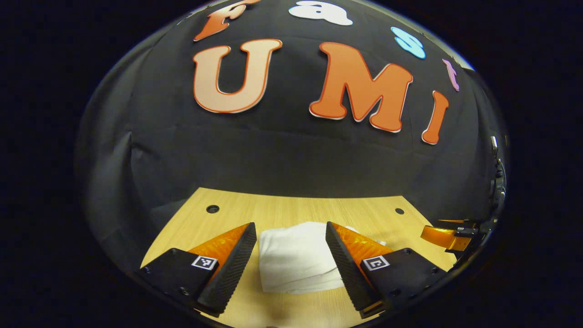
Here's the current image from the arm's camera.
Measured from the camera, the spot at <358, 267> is 64 mm away.
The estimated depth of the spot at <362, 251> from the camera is 81 mm.
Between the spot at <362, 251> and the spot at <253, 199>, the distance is 427 mm.
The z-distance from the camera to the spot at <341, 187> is 455 mm.
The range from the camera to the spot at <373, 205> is 461 mm.
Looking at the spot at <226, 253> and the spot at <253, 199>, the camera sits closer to the spot at <226, 253>.
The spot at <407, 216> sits 397 mm from the camera.
